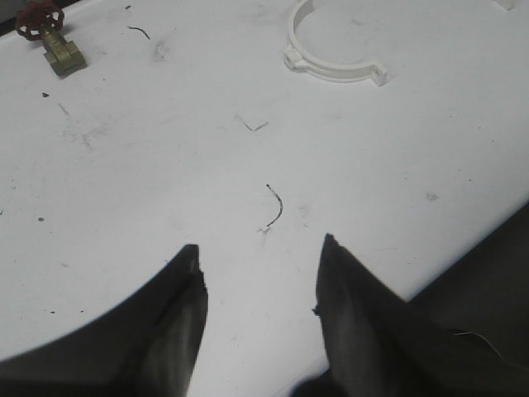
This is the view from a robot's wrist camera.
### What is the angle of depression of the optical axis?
about 65°

